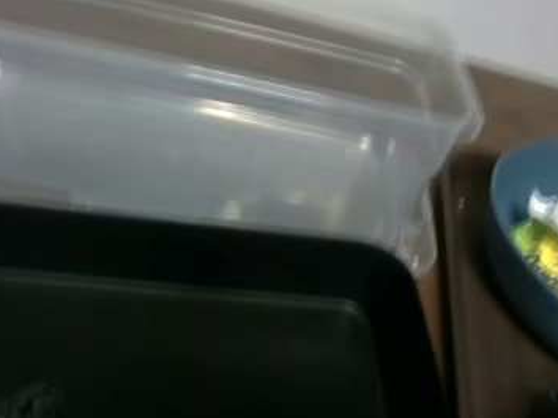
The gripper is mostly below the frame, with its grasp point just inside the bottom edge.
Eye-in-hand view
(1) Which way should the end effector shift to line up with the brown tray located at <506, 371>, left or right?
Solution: right
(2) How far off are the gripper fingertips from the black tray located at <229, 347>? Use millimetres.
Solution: approximately 155 mm
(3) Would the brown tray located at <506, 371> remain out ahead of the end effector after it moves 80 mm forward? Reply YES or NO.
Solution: YES
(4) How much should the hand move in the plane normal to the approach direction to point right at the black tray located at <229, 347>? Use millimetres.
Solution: left 33 mm, down 85 mm
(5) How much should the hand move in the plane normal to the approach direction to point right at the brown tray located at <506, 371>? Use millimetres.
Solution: right 110 mm, down 111 mm
